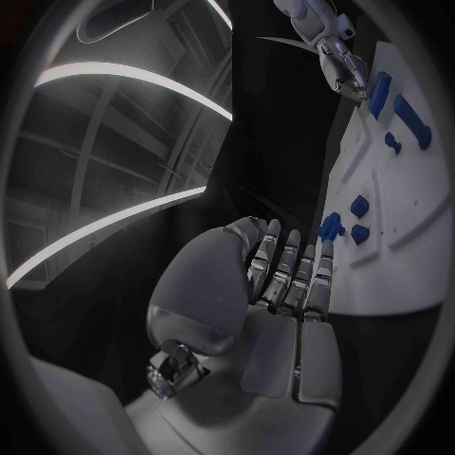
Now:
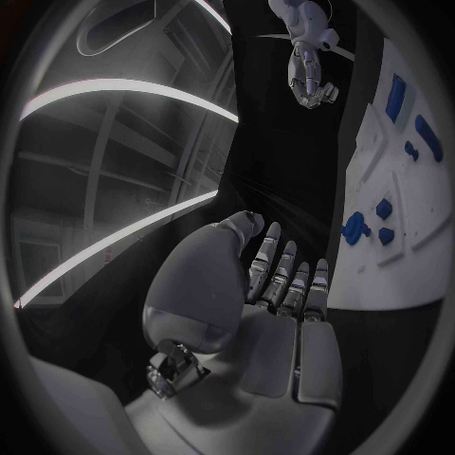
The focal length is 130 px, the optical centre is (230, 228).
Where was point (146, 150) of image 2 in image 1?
[138, 138]
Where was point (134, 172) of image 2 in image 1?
[124, 160]
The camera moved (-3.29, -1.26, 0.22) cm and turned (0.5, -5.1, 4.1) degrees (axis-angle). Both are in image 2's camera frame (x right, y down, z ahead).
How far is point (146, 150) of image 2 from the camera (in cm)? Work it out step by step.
Same point in image 1: (138, 138)
Lens distortion: too large to triangulate
Depth by eye ≈ 191.8 cm
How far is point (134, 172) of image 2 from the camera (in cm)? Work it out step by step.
Same point in image 1: (124, 160)
Lens distortion: too large to triangulate
Depth by eye ≈ 191.3 cm
